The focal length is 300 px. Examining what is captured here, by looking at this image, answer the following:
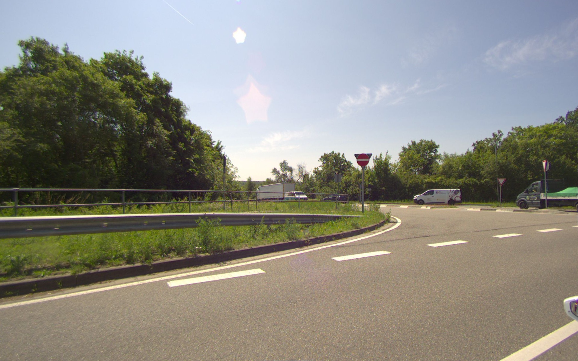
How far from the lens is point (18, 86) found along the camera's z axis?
16638 mm

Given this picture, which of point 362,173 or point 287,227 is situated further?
point 362,173

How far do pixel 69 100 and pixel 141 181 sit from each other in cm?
707

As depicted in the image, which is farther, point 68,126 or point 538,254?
point 68,126

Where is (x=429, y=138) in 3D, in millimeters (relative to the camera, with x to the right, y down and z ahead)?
(23601, -7193, 50544)

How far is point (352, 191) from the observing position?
162ft

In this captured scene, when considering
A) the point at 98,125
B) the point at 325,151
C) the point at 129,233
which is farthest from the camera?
the point at 325,151

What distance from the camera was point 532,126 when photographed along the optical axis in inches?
1784

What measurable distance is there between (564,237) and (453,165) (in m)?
37.5

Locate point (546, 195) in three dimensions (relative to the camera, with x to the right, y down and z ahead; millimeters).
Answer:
(19537, 905, 22666)

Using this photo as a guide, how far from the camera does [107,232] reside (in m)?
5.54

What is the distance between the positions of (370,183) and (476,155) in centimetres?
1642

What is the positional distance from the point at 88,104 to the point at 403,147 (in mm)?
47815

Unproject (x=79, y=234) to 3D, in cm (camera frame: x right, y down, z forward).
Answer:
(-395, 93, 554)

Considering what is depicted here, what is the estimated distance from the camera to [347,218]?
10412 mm

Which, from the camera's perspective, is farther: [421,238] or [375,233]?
[375,233]

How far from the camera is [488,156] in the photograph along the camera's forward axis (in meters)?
40.8

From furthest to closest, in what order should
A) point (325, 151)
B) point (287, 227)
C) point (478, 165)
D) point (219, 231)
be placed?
1. point (325, 151)
2. point (478, 165)
3. point (287, 227)
4. point (219, 231)

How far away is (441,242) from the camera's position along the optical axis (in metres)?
7.34

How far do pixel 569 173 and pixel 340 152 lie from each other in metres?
35.1

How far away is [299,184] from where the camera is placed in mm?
63099

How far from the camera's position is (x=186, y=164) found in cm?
2570

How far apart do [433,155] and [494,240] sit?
4434 centimetres
